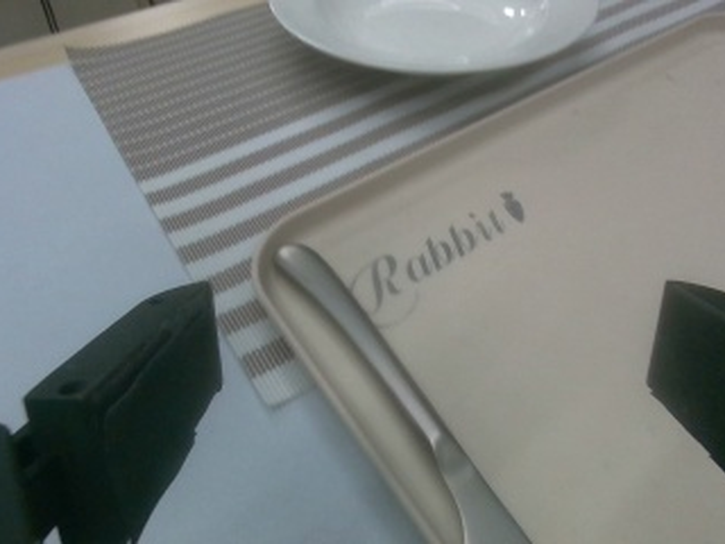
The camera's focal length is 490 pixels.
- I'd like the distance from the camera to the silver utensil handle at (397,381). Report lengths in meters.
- 0.18 meters
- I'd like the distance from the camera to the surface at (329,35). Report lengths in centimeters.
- 30 centimeters
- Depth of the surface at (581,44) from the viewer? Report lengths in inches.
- 13 inches
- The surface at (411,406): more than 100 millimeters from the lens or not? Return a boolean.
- true
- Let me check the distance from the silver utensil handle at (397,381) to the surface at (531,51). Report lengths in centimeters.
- 21 centimeters
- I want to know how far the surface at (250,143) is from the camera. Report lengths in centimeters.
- 27 centimeters
